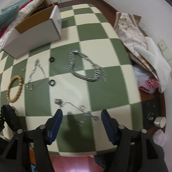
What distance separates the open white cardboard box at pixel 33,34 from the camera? 0.145m
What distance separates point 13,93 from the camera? 0.160m
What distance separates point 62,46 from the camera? 0.179m
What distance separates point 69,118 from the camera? 0.139m
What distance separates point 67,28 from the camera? 0.196m
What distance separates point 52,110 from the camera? 0.144m
